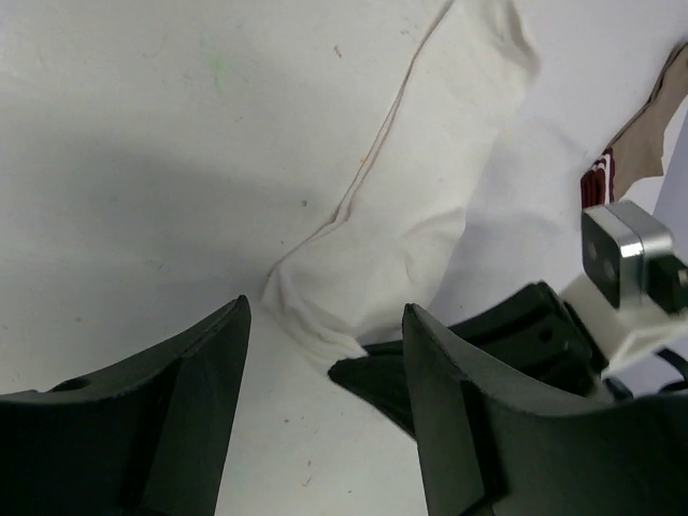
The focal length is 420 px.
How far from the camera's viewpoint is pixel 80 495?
0.060 metres

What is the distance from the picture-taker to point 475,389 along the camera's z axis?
7.6 centimetres

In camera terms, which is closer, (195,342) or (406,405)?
(195,342)

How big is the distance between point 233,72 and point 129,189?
65mm

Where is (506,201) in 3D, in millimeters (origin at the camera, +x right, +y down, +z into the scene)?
(133, -48, 339)

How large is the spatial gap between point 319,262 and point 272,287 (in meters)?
0.031

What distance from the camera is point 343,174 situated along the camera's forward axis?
0.227 meters

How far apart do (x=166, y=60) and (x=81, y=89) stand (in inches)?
1.27

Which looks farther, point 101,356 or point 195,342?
point 101,356

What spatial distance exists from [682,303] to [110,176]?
241mm

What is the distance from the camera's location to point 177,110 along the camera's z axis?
166 mm

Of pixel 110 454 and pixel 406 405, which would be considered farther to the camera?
pixel 406 405

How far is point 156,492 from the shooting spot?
0.079 meters

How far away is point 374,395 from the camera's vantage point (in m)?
0.232

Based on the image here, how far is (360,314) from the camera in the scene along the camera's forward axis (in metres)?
0.262

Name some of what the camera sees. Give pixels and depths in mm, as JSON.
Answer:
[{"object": "white sock", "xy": [425, 194], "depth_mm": 273}]

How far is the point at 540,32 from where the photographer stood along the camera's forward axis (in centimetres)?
31.0

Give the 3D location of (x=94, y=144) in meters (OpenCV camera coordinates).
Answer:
(-0.090, -0.042, 0.151)
